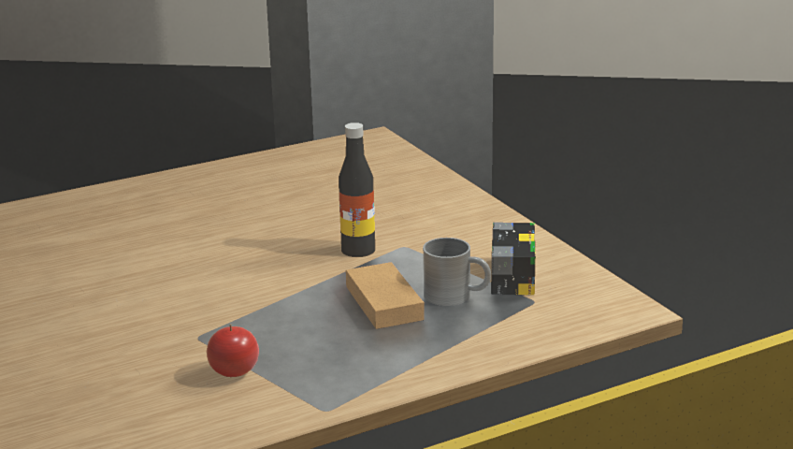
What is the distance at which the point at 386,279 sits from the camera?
209.7 cm

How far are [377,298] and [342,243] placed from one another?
24.2cm

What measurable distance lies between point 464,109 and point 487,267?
1.624 m

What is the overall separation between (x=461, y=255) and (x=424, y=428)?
1027 millimetres

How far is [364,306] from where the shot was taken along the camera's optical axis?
205.7 centimetres

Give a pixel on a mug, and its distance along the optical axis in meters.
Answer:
(450, 271), 2.054 meters

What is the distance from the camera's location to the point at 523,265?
2.084 meters

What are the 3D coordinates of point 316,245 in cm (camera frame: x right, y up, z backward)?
(-14.1, -3.7, -229.5)

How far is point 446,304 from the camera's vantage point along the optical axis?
2.078 m

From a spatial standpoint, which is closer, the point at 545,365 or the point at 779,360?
the point at 779,360

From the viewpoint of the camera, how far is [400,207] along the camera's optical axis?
2.441 meters

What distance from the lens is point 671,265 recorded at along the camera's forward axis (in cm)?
372.6

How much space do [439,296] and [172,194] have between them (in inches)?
27.42

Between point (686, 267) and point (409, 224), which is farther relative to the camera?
point (686, 267)

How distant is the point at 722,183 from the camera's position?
13.985ft

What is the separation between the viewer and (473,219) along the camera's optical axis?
2.384 meters

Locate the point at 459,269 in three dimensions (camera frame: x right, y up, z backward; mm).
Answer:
(100, -72, -2058)

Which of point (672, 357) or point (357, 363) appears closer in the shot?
point (357, 363)
